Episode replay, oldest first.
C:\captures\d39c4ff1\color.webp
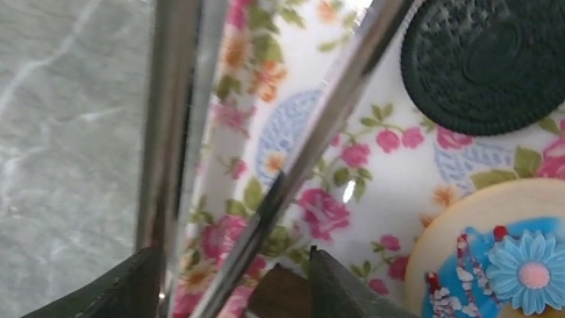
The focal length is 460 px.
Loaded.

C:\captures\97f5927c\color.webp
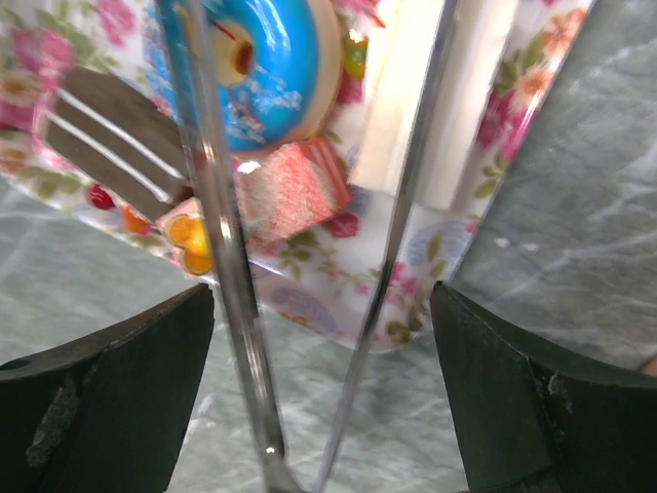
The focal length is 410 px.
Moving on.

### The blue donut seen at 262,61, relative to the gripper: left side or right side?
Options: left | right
left

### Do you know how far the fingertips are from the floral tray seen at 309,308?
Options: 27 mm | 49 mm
27 mm

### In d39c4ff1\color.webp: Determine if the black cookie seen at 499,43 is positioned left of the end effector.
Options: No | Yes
No

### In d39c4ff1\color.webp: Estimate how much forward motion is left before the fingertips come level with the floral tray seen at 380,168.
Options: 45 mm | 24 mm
24 mm

